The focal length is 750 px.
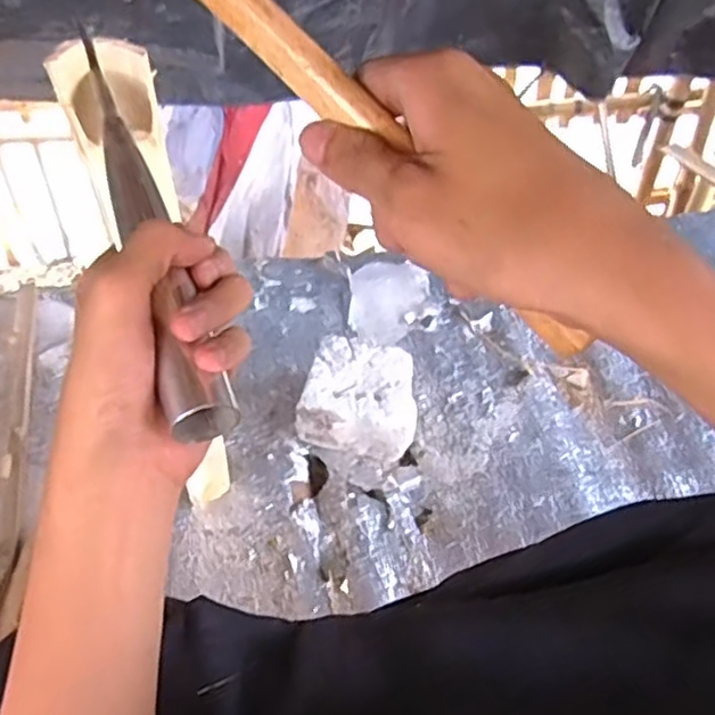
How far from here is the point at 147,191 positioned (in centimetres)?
38.6

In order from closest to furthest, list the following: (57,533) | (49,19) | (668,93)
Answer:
(57,533) → (49,19) → (668,93)

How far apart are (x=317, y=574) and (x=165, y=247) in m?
0.498

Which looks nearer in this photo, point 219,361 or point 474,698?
point 219,361

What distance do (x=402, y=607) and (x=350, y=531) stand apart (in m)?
0.321

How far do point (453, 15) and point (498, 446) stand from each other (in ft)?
2.772

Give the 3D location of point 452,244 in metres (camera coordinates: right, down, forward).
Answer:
(0.031, -0.037, 0.249)

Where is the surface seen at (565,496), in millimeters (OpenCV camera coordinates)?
(227, 153, 805)

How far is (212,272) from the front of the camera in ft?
1.197

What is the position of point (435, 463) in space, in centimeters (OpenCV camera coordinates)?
(8.9, 12.2, 84.6)

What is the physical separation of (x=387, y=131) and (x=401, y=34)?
3.677 ft

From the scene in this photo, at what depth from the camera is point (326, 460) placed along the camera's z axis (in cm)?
85.0

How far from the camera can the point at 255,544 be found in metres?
0.777

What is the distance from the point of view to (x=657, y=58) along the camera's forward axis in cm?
139.4

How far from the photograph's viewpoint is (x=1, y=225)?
172.8 centimetres

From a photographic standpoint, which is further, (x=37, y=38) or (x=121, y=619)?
(x=37, y=38)

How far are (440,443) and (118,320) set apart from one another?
0.595 meters

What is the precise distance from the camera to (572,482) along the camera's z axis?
2.697 ft

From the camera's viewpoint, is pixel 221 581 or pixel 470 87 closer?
pixel 470 87

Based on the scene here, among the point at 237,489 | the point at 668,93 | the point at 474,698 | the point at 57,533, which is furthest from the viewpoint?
the point at 668,93

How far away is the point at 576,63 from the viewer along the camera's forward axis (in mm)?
1362

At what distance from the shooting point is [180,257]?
0.349 meters

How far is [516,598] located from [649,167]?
1420mm
